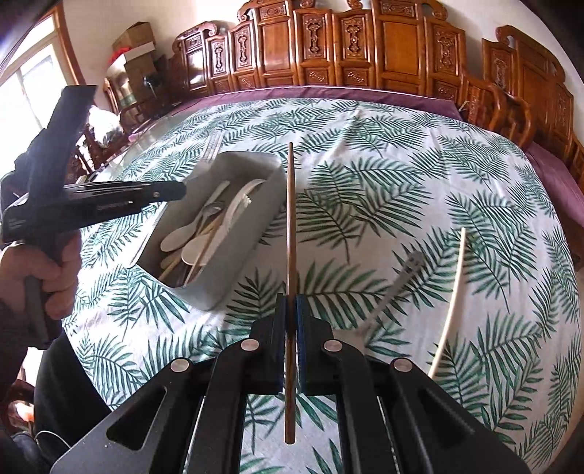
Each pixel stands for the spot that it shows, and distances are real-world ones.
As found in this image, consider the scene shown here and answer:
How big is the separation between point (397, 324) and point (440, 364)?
0.197 ft

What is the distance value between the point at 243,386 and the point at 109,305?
312 millimetres

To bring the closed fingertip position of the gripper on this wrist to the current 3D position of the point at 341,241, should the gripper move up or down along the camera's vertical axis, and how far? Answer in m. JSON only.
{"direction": "up", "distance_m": 0.042}

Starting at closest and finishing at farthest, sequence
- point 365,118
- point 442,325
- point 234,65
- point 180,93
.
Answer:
point 442,325 → point 365,118 → point 234,65 → point 180,93

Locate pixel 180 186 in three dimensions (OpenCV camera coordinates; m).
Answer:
(-0.113, -0.061, 0.204)

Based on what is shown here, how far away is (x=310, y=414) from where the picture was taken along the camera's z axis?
0.149 meters

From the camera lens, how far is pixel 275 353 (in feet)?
0.254

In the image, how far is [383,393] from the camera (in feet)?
0.210

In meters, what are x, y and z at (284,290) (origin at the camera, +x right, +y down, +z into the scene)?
(-0.006, 0.044, 0.224)

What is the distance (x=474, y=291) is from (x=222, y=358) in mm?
247

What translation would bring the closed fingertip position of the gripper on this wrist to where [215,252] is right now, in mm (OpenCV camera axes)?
(-69, -31, 68)

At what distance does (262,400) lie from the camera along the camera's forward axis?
162 millimetres

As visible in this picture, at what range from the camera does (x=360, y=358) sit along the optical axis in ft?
0.236

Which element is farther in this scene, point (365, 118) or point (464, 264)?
point (365, 118)

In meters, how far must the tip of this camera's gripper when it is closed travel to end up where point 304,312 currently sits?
0.028

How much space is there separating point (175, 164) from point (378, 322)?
502 millimetres

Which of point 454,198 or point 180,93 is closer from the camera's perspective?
point 454,198

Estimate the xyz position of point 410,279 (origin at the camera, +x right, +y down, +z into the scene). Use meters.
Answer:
(0.122, 0.034, 0.205)

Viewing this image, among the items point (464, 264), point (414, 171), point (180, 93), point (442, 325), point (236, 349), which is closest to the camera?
point (236, 349)

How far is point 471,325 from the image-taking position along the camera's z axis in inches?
6.31

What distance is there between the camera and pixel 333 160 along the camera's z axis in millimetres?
336

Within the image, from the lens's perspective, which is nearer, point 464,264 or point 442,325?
point 442,325

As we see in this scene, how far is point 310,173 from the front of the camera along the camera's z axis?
328 mm

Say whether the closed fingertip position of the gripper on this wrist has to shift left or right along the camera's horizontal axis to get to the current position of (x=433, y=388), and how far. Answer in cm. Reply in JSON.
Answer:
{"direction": "right", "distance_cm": 4.6}

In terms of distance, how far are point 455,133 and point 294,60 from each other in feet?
3.488

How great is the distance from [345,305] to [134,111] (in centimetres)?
194.5

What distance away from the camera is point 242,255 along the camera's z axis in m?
0.243
